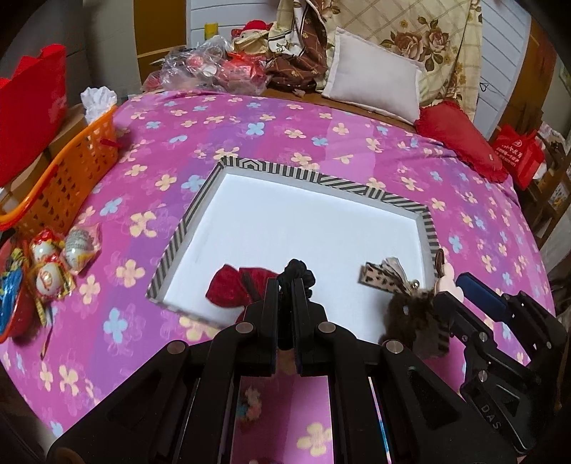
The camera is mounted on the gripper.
(1) Where along the depth axis is the surface at (121, 85), counting from the camera?
Solution: 84.0 cm.
(2) Which of the surface at (443, 105) and the surface at (218, 205) is the camera farther from?
Solution: Farther: the surface at (443, 105)
(3) Tell me the distance between the surface at (443, 105) and the surface at (107, 147).
Solution: roughly 111.7 cm
(4) Of the surface at (107, 147) and the surface at (446, 168), which lies nearer to the camera?
Solution: Pretty sure it's the surface at (107, 147).
